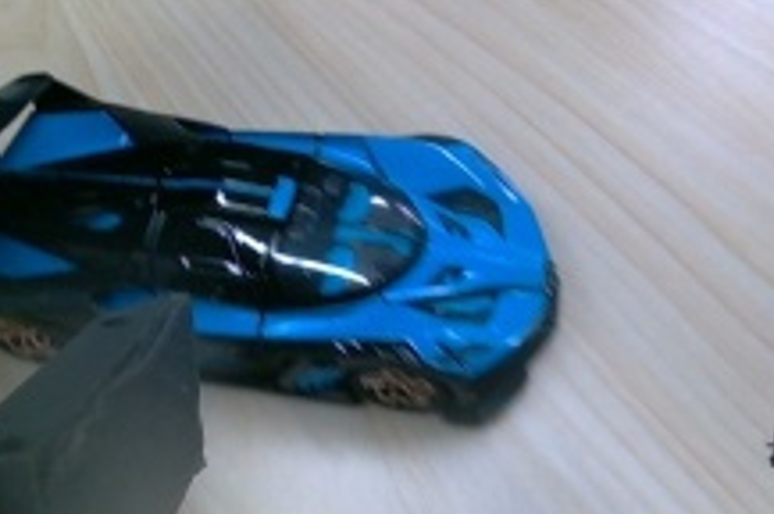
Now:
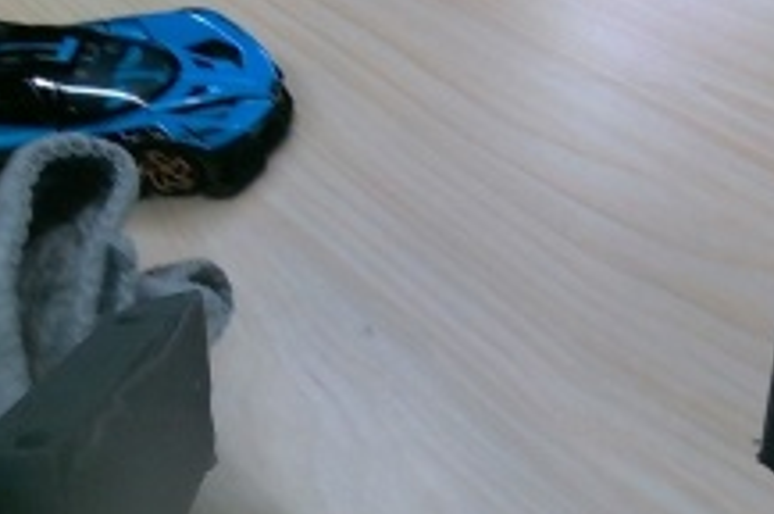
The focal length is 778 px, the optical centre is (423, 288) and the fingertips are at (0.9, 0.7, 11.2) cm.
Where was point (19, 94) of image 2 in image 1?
[213, 253]
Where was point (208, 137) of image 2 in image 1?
[470, 359]
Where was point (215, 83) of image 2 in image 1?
[473, 264]
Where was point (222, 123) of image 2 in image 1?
[485, 333]
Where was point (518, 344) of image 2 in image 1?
out of view
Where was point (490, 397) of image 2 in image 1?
out of view
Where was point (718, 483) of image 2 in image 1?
out of view
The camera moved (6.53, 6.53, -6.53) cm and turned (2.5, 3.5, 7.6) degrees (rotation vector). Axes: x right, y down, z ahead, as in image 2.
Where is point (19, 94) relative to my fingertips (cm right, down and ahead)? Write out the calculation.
Same point in image 1: (213, 253)
Lens distortion: small
With the camera's turn undone = (213, 253) rotated by (-2.5, -3.5, -7.6) degrees = (161, 318)
Parallax in y = 318 - 94 = 224 px
Pixels from centre = 318 - 288 = 30 px
Depth = (focal length * move down - pixels from centre * move ahead) / parallax = (778 * 6.53 - 30 * (-6.53)) / 224 = (5080.34 - (-195.9)) / 224 = 5276.24 / 224 = 23.6 cm
Right of the camera = (x - centre x) * depth / focal length = (19 - 423) * 23.6 / 778 = -12.3 cm
Down from the camera = (y - centre y) * depth / focal length = (94 - 288) * 23.6 / 778 = -5.9 cm
From the fingertips = (right, down, depth) - fingertips = (-12.3, -5.9, 23.6) - (0.9, 0.7, 11.2) = (-13.2, -6.6, 12.4) cm
Between the fingers? no
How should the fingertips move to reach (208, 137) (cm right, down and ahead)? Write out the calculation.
Same point in image 1: (470, 359)
Lens distortion: small
With the camera's turn undone = (470, 359) rotated by (-2.5, -3.5, -7.6) degrees = (434, 389)
Parallax in y = 389 - 137 = 252 px
Pixels from centre = 389 - 288 = 101 px
Depth = (focal length * move down - pixels from centre * move ahead) / parallax = (778 * 6.53 - 101 * (-6.53)) / 252 = (5080.34 - (-659.53)) / 252 = 5739.87 / 252 = 22.8 cm
Right of the camera = (x - centre x) * depth / focal length = (208 - 423) * 22.8 / 778 = -6.3 cm
Down from the camera = (y - centre y) * depth / focal length = (137 - 288) * 22.8 / 778 = -4.4 cm
From the fingertips = (right, down, depth) - fingertips = (-6.3, -4.4, 22.8) - (0.9, 0.7, 11.2) = (-7.2, -5.1, 11.6) cm
Between the fingers? no
